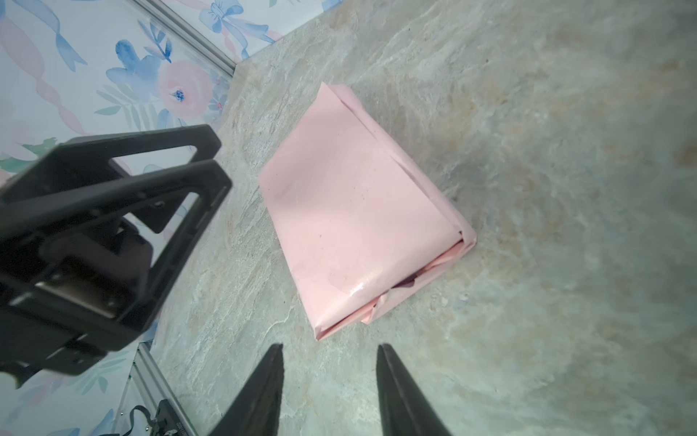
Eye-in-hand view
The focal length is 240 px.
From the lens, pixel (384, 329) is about 243 mm away.
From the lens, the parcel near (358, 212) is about 205 mm away.
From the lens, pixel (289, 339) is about 315 mm away.
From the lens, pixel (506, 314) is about 189 mm away.
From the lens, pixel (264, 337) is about 345 mm away.
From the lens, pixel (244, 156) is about 510 mm away.
